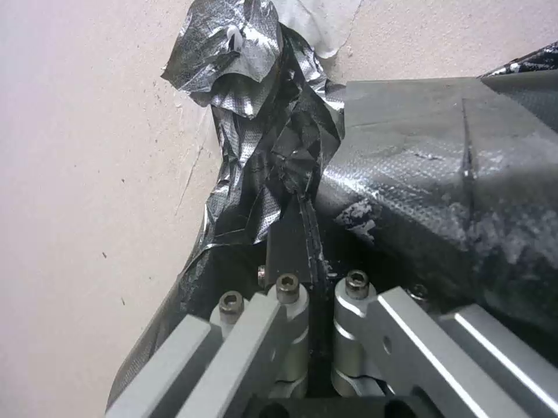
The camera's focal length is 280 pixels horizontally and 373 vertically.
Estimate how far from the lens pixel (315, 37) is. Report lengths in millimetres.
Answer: 153 mm.
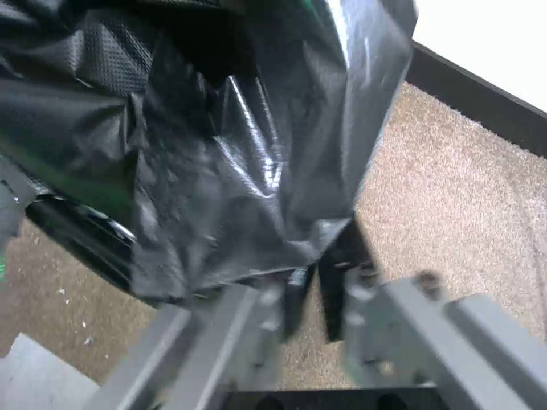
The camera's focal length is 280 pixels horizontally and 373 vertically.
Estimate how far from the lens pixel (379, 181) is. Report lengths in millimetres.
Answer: 396 mm.
